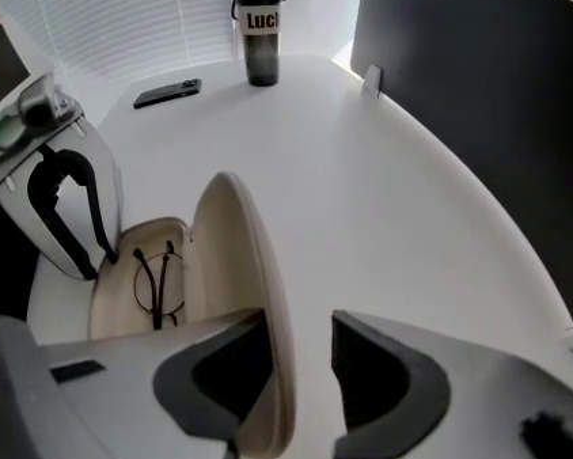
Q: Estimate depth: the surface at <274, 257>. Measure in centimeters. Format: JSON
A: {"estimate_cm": 18.0}
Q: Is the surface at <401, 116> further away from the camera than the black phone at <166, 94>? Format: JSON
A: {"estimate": false}
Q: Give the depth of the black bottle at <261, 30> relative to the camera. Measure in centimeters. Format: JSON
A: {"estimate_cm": 26.8}
